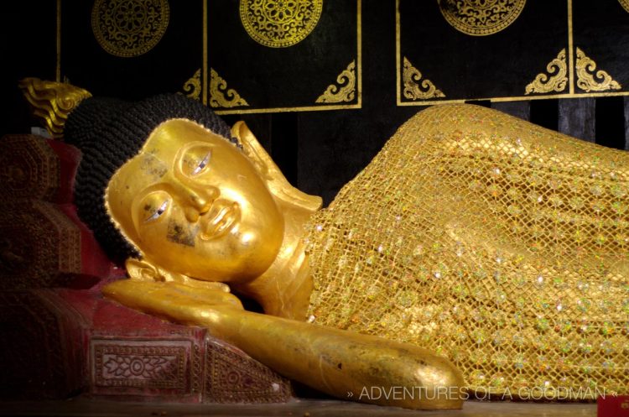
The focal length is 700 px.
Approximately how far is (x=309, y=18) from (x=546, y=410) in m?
2.38

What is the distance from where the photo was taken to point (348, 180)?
3.69 m

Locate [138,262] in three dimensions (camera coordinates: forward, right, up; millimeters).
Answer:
(2842, -710, -217)

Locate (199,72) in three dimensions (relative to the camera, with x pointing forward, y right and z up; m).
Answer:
(3.82, -0.63, 0.74)

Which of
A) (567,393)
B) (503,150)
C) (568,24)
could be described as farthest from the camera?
(568,24)

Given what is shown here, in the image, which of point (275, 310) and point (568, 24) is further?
point (568, 24)

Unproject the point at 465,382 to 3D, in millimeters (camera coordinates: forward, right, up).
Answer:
(2410, 519, -595)

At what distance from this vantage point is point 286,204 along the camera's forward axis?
9.66ft

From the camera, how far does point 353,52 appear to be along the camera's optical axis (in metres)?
3.69

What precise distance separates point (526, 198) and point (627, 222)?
1.21ft

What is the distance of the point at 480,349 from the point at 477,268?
0.28 metres

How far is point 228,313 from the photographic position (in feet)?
8.16

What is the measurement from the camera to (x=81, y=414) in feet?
7.01

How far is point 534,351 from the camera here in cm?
240

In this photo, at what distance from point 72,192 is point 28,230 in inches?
13.5

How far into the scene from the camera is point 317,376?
2.27 m

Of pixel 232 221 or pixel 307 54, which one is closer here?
pixel 232 221

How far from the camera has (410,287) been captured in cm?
256

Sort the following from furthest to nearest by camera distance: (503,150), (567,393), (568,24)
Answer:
(568,24), (503,150), (567,393)

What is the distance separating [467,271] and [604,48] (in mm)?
1650

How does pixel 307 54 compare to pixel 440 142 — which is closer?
pixel 440 142

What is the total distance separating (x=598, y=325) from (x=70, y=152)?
2.14 meters

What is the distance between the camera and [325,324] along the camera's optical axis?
2.66 metres
